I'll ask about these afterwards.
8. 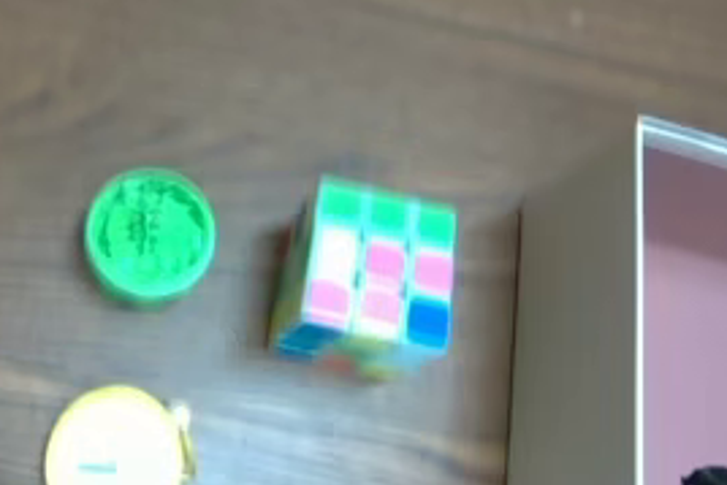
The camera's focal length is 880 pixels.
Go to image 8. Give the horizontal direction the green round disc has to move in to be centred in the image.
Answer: right
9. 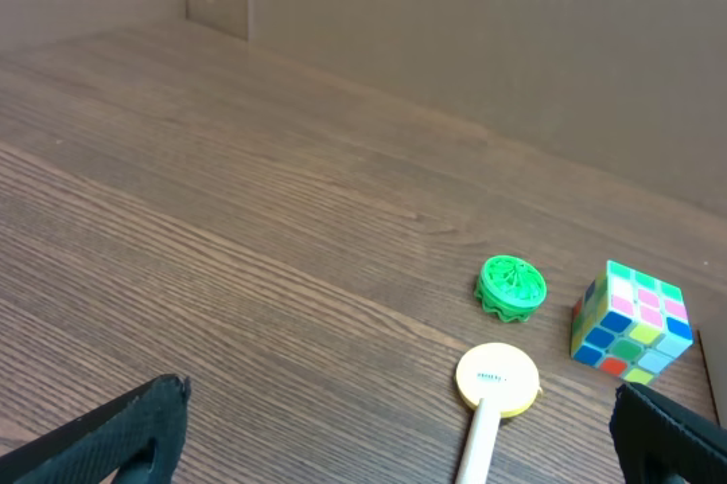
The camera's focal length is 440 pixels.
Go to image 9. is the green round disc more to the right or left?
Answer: right
